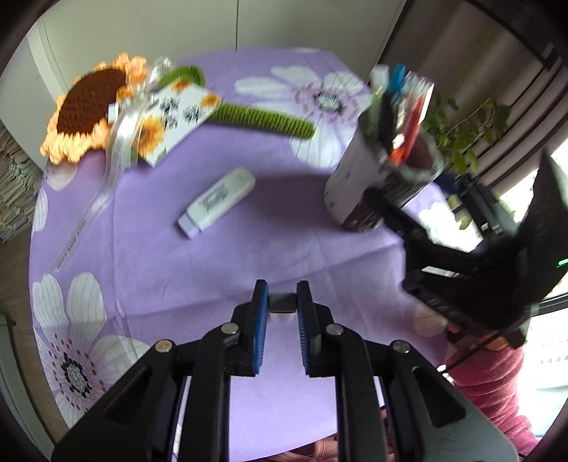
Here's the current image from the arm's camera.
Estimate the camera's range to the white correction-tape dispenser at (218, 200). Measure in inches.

roughly 7 in

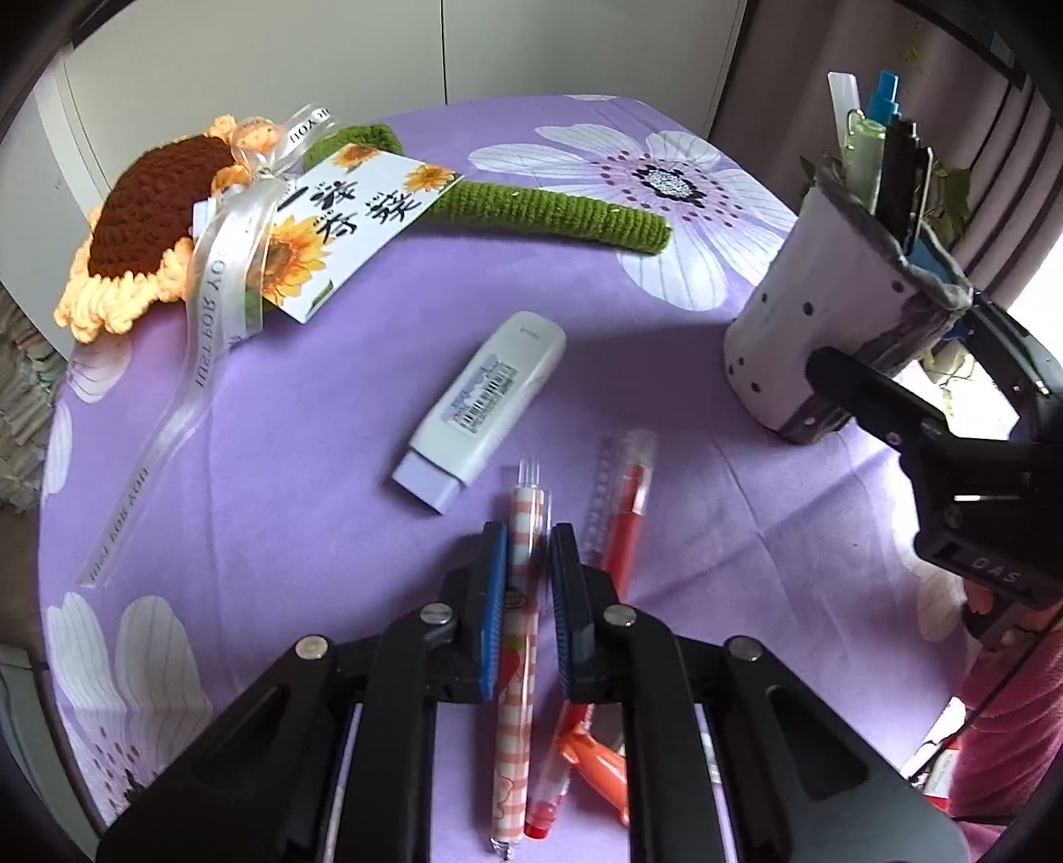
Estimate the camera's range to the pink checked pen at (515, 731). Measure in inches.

roughly 4 in

